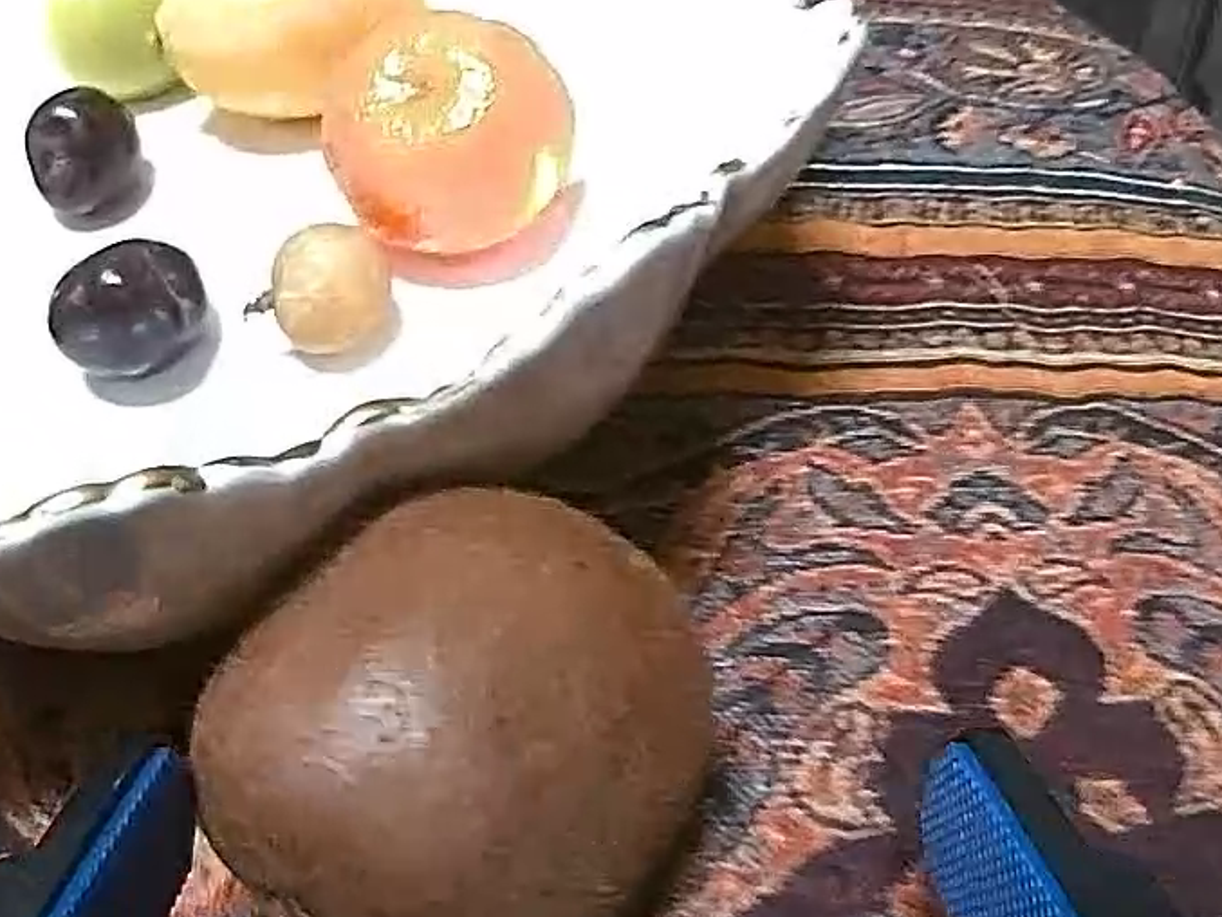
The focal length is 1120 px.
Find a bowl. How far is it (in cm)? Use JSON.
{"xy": [73, 511], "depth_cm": 9.6}
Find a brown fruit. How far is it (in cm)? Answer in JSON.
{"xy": [453, 748], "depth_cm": 10.8}
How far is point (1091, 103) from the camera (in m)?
0.261
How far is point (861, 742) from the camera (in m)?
0.151
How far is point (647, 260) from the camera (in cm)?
11.6
